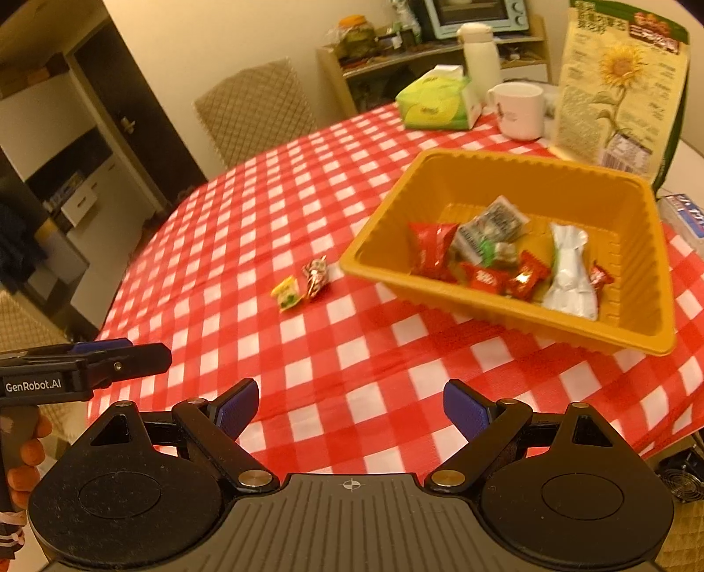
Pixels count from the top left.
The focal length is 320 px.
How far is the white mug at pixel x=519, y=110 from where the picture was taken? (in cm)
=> about 39.6 cm
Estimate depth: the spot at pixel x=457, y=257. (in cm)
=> about 32.4 cm
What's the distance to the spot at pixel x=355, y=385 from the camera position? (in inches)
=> about 10.9 in
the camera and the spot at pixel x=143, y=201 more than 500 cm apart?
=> no
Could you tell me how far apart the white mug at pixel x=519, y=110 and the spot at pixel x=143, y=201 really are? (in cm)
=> about 341.5 cm
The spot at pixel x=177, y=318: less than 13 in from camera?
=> no
